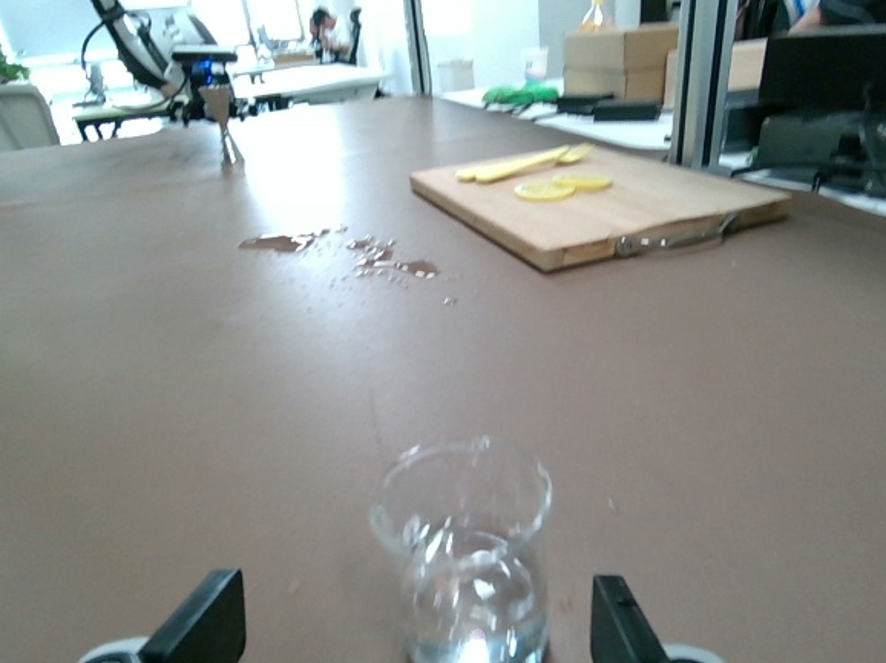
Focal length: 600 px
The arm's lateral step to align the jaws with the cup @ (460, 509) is one centimetre right.
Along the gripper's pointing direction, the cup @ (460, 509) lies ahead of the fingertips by seven centimetres.
